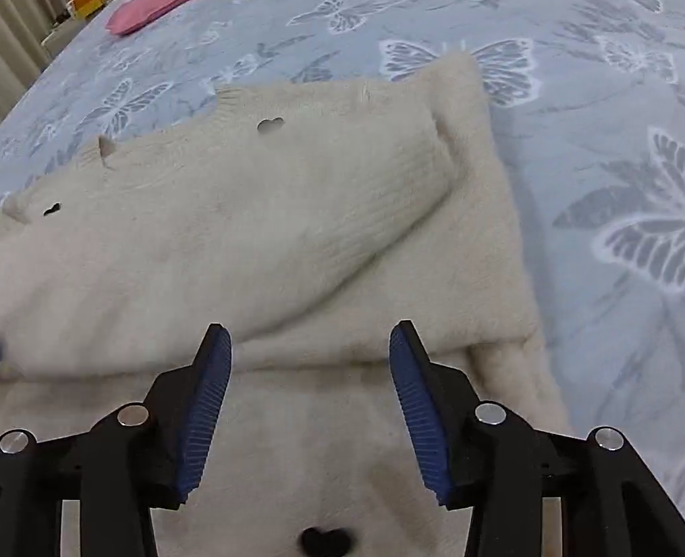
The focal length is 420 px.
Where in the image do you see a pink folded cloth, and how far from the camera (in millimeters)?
[159,1], 594 millimeters

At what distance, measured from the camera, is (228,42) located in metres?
0.413

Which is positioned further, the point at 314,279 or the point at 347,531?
the point at 314,279

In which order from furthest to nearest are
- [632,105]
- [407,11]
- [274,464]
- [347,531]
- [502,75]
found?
[407,11] → [502,75] → [632,105] → [274,464] → [347,531]

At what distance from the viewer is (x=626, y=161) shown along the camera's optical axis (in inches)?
7.22

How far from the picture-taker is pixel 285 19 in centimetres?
40.5

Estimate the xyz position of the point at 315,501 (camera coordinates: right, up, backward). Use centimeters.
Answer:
(-0.9, -8.6, -14.5)

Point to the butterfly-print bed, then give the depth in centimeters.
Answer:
[644, 62], 21.8 centimeters

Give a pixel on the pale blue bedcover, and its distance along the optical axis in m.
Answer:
[611, 62], 0.227 m

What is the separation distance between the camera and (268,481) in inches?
6.05

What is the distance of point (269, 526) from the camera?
0.468 ft

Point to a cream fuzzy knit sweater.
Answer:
(253,209)

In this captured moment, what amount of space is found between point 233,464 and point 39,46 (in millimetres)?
2001

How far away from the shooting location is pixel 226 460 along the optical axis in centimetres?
16.3

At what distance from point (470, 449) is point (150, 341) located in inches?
6.30

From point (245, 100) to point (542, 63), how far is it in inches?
8.90

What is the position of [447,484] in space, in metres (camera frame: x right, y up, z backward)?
(0.020, -0.039, -0.069)

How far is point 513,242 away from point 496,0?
0.294 meters

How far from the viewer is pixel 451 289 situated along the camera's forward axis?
0.168 meters

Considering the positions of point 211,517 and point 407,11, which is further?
point 407,11

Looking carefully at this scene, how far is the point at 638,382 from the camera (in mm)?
131
